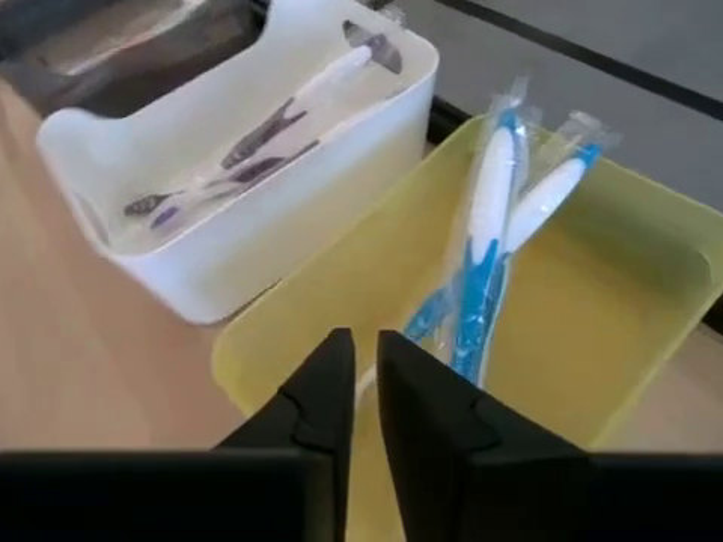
Prompt: Point to the white bin, then give the depth in cm.
Response: [250, 166], 28.6cm

Prompt: Between the yellow bin at pixel [627, 301] and point [660, 413], how far is it, in cm?
Response: Around 5.6cm, point to point.

